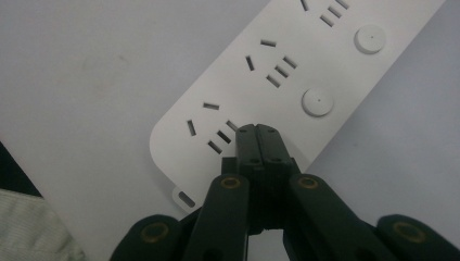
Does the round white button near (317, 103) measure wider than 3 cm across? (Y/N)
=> N
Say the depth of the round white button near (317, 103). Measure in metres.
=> 0.11 m
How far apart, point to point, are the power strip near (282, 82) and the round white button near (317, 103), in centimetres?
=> 2 cm
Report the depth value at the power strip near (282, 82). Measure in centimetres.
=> 11 cm
